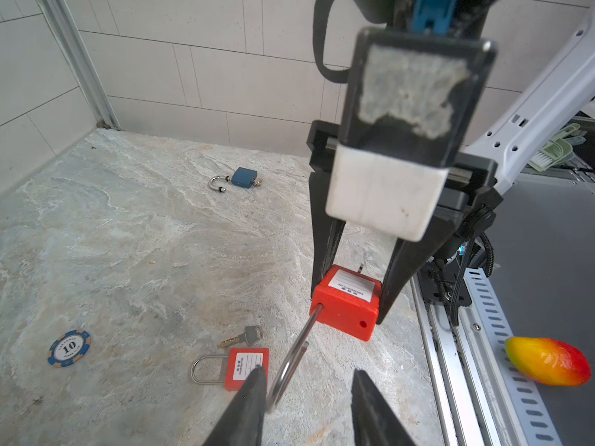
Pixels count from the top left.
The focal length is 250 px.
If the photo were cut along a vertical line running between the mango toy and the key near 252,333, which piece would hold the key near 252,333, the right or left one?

left

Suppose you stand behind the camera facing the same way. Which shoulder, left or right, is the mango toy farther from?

left

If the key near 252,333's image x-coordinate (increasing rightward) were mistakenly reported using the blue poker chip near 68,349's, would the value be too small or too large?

too small

